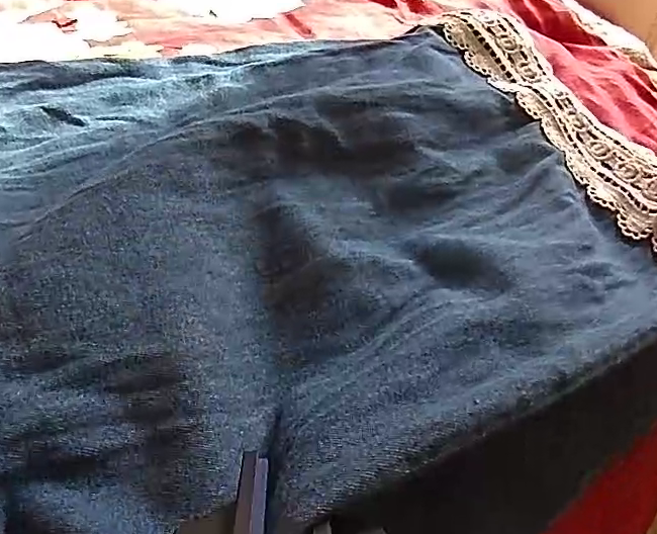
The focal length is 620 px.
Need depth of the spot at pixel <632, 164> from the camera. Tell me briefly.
Maybe 10.7 inches.
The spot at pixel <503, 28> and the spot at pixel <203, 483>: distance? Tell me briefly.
Approximately 11.3 inches.
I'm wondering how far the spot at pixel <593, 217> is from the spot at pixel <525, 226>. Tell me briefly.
Estimated: 1.9 inches.
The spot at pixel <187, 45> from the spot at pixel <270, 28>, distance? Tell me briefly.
Approximately 2.5 inches.
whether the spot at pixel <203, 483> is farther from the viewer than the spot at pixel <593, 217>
no
